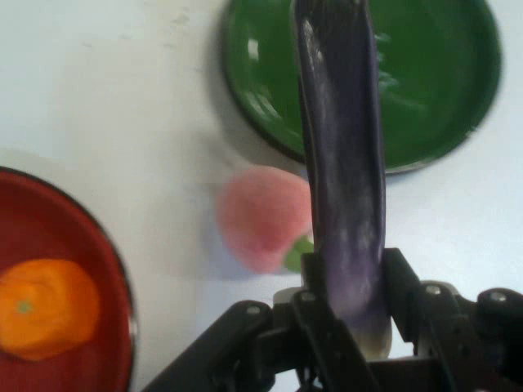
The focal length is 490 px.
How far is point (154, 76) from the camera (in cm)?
39.9
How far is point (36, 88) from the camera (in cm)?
38.8
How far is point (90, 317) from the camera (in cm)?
32.6
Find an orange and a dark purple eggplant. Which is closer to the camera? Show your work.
Orange: pixel (45, 308), depth ≈ 29.2 cm
Dark purple eggplant: pixel (344, 162), depth ≈ 17.5 cm
Comparison: 17.5 < 29.2
Closer to the camera: dark purple eggplant
